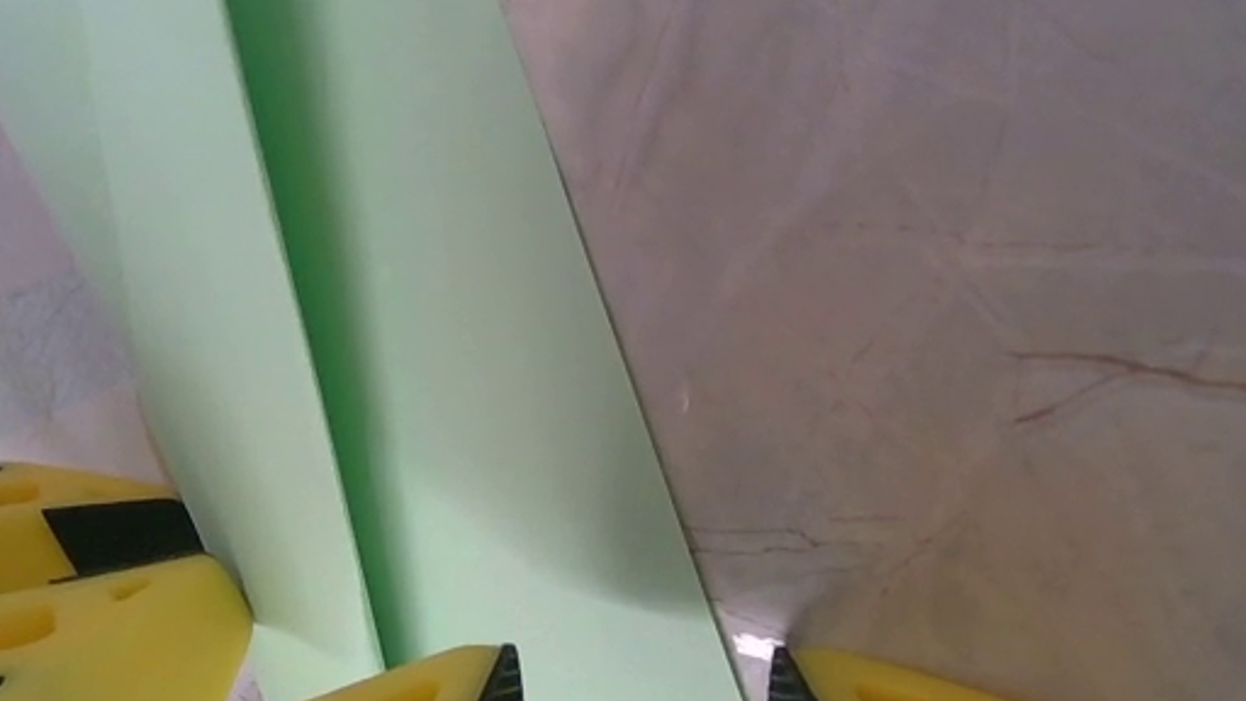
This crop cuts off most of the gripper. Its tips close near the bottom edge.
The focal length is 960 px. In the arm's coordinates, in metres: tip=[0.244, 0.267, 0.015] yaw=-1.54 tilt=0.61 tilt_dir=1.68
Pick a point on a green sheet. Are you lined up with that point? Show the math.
Green sheet: pixel (500, 468)
Spot straight below the gripper: (689, 641)
Gap right in the image ≈ -0.024 m
Gap up in the image ≈ 0.013 m
Image right, in the arm's axes = (cos(yaw), sin(yaw)) = (cos(-1.54), sin(-1.54)) = (0.031, -1.000)
Image up, in the arm's axes = (-sin(yaw), cos(yaw)) = (1.000, 0.031)
Move = gap right × image right + gap up × image up = -0.024 × (0.031, -1.000) + 0.013 × (1.000, 0.031) = (0.012, 0.024) m
New position = tip + move = (0.244, 0.267) + (0.012, 0.024) = (0.256, 0.291) m
Distance to move = √(0.012² + 0.024²) = 0.027 m
Lined up (within 0.02 m)? 0.027 ≥ 0.02, so no
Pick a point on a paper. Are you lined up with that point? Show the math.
Paper: pixel (195, 281)
Spot straight below the gripper: (689, 641)
Gap right in the image ≈ -0.074 m
Gap up in the image ≈ 0.022 m
Image right, in the arm's axes = (cos(yaw), sin(yaw)) = (cos(-1.54), sin(-1.54)) = (0.031, -1.000)
Image up, in the arm's axes = (-sin(yaw), cos(yaw)) = (1.000, 0.031)
Move = gap right × image right + gap up × image up = -0.074 × (0.031, -1.000) + 0.022 × (1.000, 0.031) = (0.020, 0.075) m
New position = tip + move = (0.244, 0.267) + (0.020, 0.075) = (0.264, 0.342) m
Distance to move = √(0.020² + 0.075²) = 0.078 m
Lined up (within 0.02 m)? 0.078 ≥ 0.02, so no
